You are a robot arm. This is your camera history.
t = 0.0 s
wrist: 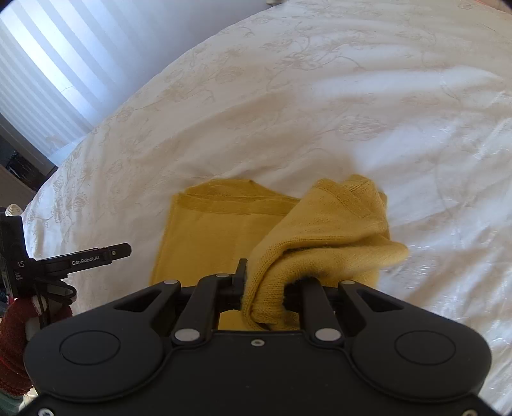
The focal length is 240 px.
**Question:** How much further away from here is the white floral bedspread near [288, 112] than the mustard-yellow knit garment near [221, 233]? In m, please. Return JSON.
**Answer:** {"result_m": 0.054}

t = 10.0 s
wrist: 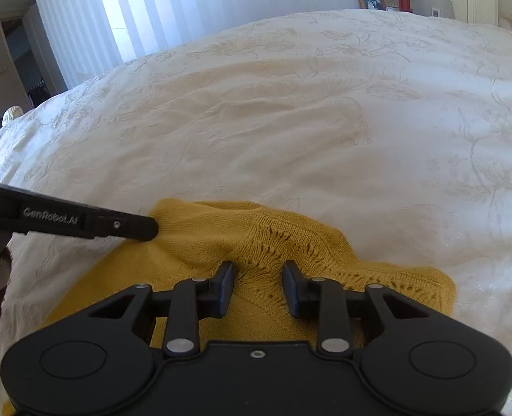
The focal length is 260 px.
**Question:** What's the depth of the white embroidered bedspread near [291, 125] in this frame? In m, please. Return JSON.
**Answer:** {"result_m": 0.259}

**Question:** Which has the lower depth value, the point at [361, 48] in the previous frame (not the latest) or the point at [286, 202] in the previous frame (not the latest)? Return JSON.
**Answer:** {"result": "point at [286, 202] in the previous frame (not the latest)"}

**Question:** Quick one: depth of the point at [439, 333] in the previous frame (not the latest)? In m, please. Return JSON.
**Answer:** {"result_m": 0.047}

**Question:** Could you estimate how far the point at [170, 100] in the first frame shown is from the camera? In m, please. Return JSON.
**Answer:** {"result_m": 0.482}

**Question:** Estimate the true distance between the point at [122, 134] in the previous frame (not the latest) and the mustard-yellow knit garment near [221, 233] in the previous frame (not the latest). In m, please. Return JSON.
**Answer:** {"result_m": 0.410}

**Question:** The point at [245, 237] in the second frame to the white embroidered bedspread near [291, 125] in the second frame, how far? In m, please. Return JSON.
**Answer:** {"result_m": 0.166}

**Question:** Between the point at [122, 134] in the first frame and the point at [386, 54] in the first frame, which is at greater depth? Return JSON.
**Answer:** {"result": "point at [122, 134] in the first frame"}

